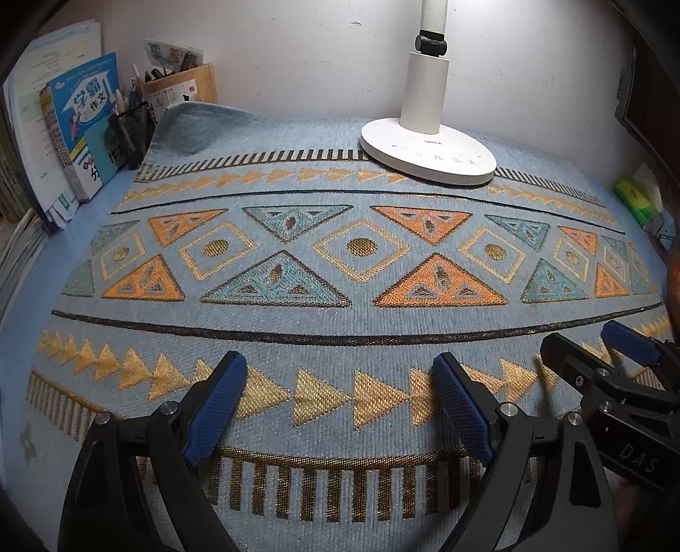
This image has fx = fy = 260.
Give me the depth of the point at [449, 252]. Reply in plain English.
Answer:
It's about 16.0 cm away.
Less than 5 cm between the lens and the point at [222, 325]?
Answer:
no
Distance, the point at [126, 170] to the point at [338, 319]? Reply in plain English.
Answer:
Just about 39.8 cm.
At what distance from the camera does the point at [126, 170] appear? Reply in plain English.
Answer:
Estimated at 27.2 cm.
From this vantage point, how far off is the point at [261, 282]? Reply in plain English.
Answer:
It's 14.5 cm away.
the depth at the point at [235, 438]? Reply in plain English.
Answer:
Roughly 9.3 cm.
